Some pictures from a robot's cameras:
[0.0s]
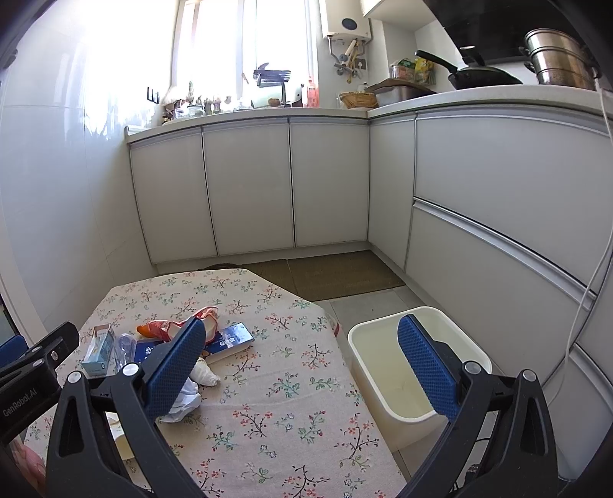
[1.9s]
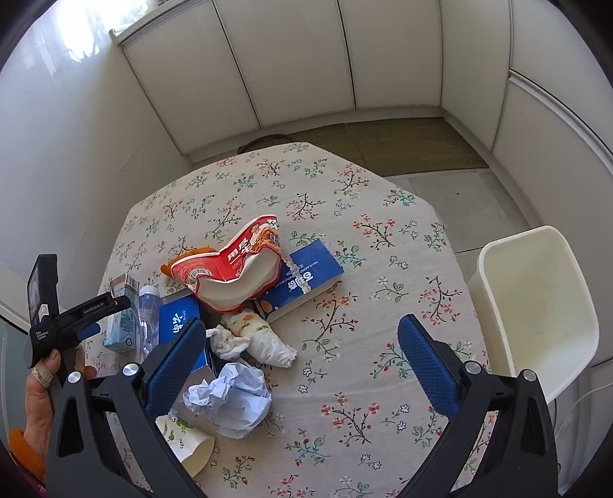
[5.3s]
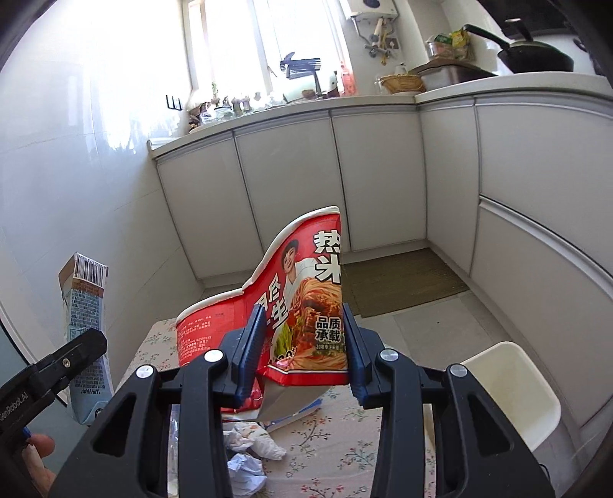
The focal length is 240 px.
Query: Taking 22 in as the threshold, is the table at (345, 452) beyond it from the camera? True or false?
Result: False
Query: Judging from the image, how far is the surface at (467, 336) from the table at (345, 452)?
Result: 24 in
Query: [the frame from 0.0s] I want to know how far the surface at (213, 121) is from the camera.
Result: 35 in
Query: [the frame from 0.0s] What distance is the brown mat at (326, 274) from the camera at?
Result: 44 in
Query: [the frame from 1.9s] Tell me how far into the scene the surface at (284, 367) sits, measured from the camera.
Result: 9 in
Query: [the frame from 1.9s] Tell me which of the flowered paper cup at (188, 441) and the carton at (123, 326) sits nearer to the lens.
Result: The flowered paper cup
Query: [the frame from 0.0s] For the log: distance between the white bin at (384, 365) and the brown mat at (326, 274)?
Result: 26 in
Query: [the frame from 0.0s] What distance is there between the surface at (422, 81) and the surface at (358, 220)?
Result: 41 in
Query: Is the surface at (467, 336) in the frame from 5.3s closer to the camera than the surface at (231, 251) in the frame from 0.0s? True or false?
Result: True
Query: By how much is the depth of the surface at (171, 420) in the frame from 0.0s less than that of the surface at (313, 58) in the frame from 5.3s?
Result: 30 in
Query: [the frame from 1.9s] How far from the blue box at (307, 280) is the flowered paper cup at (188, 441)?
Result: 9 in
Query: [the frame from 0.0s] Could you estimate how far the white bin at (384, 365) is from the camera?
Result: 19 in
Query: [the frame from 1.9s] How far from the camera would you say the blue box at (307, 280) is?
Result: 10 in
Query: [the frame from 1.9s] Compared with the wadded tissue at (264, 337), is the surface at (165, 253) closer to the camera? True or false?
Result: False
